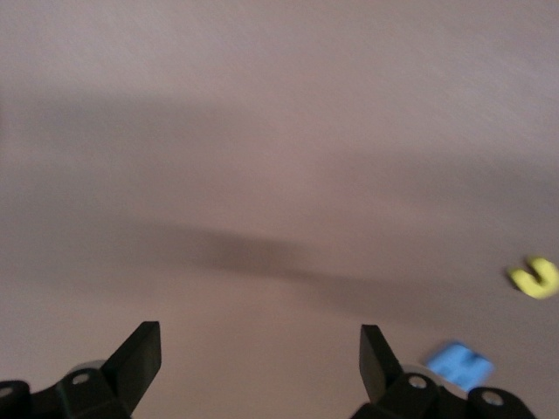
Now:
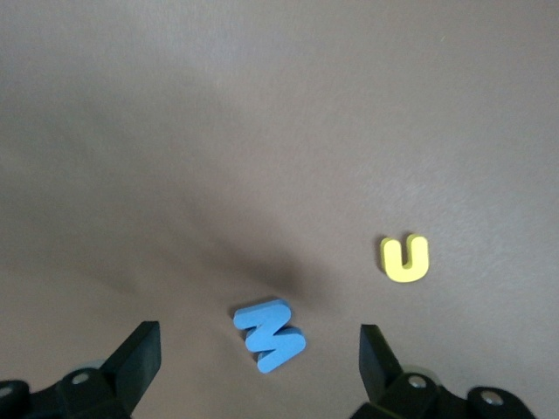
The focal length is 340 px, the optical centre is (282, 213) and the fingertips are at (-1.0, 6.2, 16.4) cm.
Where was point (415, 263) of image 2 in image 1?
[548, 282]
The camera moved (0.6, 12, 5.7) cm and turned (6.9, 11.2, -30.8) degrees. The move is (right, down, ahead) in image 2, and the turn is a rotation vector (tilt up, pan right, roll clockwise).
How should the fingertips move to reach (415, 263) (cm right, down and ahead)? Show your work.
Same point in image 1: (548, 282)
Lens distortion: small
Corrected for the turn = (548, 282) rotated by (-6.9, -11.2, 30.8) degrees = (391, 419)
Shift in y = 419 - 263 = 156 px
Pixels from centre = 419 - 213 = 206 px
Depth = (focal length * move down - pixels from centre * move ahead) / shift = (340 * 12 - 206 * 5.7) / 156 = (4080 - 1174.2) / 156 = 2905.8 / 156 = 18.6 cm
Right of the camera = (x - centre x) * depth / focal length = (415 - 282) * 18.6 / 340 = 7.3 cm
Down from the camera = (y - centre y) * depth / focal length = (263 - 213) * 18.6 / 340 = 2.7 cm
Offset = (right, down, depth) - fingertips = (7.3, 2.7, 18.6) - (-1.0, 6.2, 16.4) = (8.3, -3.5, 2.2) cm
Between the fingers? no
